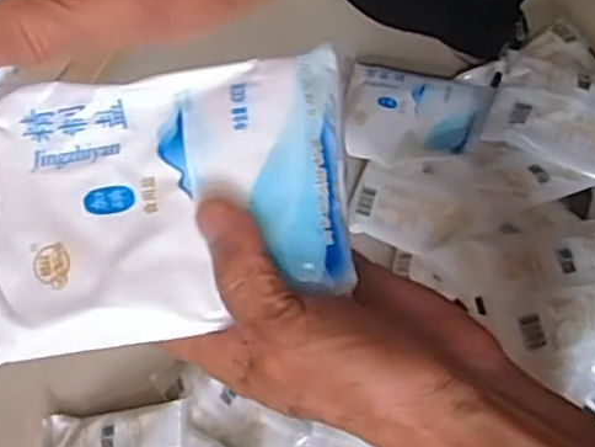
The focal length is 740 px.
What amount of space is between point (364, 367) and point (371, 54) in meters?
0.580

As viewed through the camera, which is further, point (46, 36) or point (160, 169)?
point (160, 169)

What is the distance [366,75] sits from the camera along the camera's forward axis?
0.749 metres

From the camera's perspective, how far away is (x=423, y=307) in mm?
292

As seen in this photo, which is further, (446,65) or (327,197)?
(446,65)

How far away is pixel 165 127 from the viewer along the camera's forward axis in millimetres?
299

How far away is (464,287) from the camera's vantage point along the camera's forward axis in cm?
65.2

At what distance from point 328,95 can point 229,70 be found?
42 mm

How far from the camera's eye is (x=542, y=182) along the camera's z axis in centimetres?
68.5

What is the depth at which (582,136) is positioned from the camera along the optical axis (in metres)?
0.699

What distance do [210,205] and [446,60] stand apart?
0.563 m

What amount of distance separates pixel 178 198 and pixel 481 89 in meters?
0.521

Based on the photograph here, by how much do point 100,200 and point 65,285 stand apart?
0.035 meters

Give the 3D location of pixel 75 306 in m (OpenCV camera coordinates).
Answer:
(-0.083, 0.030, 0.289)

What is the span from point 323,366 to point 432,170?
0.487 m

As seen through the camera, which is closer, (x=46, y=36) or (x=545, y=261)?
(x=46, y=36)

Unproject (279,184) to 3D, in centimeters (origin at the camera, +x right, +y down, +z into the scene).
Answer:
(-0.6, -1.6, 28.8)

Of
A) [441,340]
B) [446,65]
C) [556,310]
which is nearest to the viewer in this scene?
[441,340]

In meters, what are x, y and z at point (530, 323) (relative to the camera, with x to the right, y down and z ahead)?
(0.198, 0.083, 0.619)

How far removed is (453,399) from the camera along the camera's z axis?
258 mm

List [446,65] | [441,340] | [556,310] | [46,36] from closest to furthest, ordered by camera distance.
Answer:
1. [46,36]
2. [441,340]
3. [556,310]
4. [446,65]

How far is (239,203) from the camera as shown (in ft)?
0.942

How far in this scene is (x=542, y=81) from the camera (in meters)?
0.713
